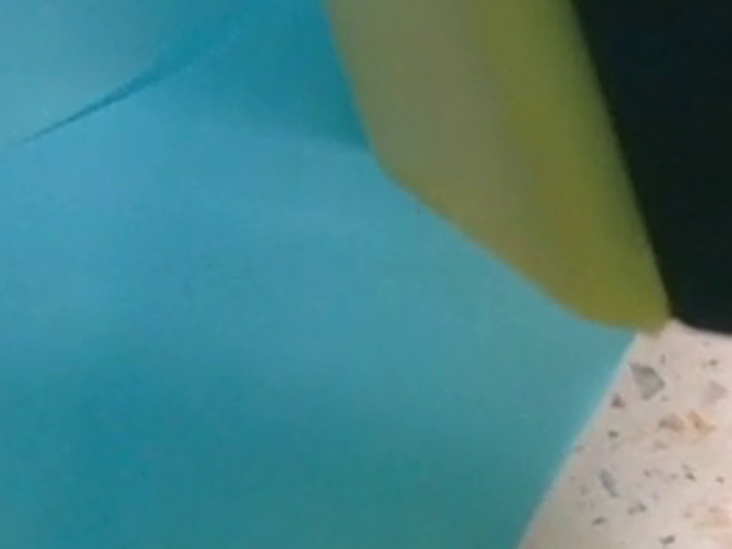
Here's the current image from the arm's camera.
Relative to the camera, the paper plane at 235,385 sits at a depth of 0.103 m.
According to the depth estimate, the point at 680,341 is 0.108 m from the camera.
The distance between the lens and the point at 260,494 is 0.103 m.
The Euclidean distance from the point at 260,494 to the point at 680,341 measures 0.044 m.
